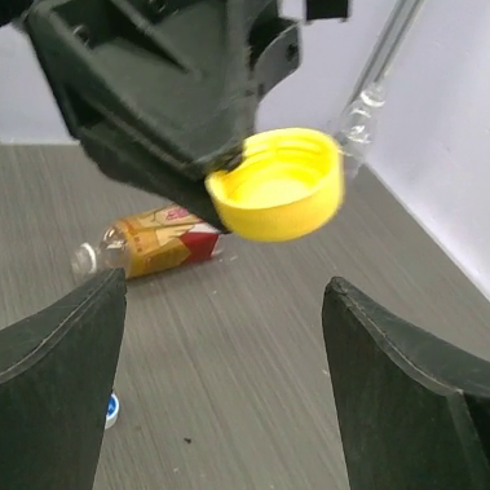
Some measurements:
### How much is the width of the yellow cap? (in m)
~0.030 metres

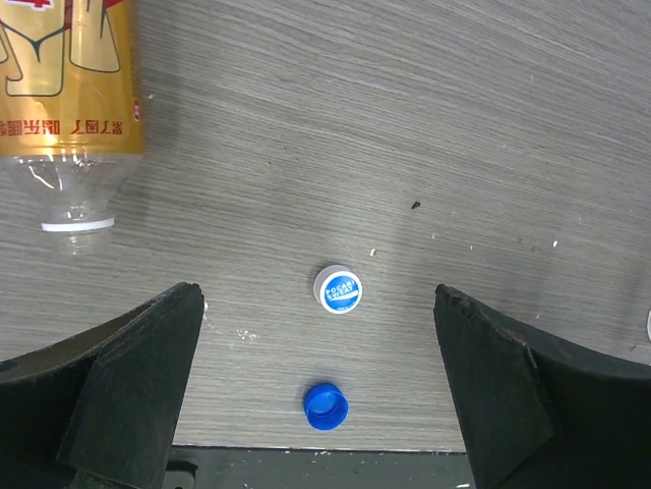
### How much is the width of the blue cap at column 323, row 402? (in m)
~0.030 metres

